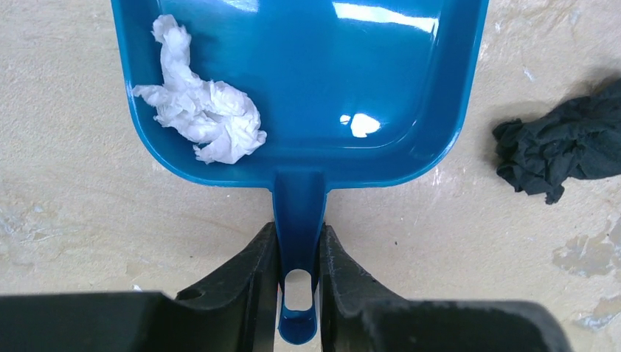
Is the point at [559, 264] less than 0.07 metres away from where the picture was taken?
Nope

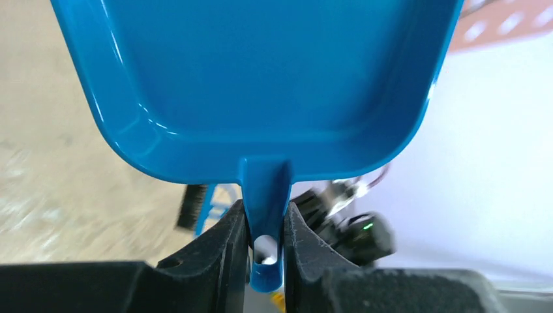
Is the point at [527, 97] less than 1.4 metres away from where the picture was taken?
Yep

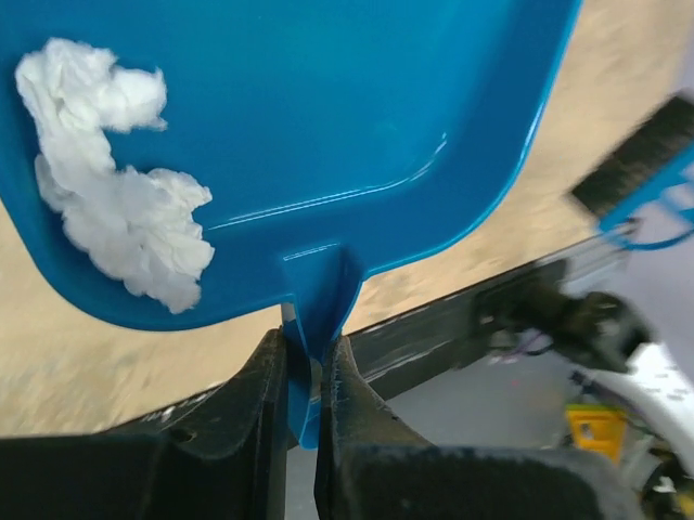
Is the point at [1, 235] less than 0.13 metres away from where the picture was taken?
Nope

